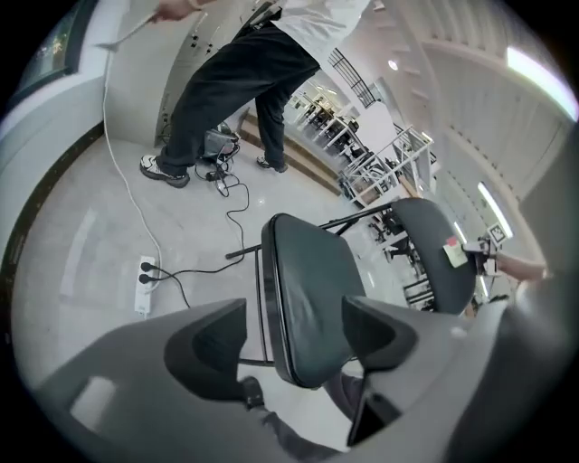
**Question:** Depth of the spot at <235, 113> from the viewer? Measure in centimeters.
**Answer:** 131.6

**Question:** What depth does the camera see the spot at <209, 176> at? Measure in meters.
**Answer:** 0.696

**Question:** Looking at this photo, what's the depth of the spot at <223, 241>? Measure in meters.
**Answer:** 0.614

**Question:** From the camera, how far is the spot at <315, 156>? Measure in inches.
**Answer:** 72.3

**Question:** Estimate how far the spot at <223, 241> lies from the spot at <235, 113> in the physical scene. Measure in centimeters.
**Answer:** 172.6

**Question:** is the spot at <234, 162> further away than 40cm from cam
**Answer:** yes

